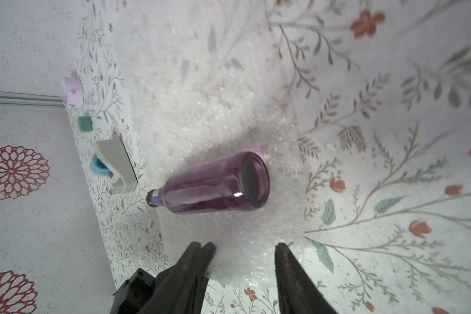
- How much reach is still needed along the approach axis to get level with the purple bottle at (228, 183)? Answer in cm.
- 7.1 centimetres
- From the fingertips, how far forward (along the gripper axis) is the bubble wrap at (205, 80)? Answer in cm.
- 17.8 centimetres
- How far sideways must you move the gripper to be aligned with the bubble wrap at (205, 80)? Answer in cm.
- Left 4.3 centimetres
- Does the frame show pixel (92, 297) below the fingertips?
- Yes
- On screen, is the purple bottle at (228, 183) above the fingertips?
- Yes
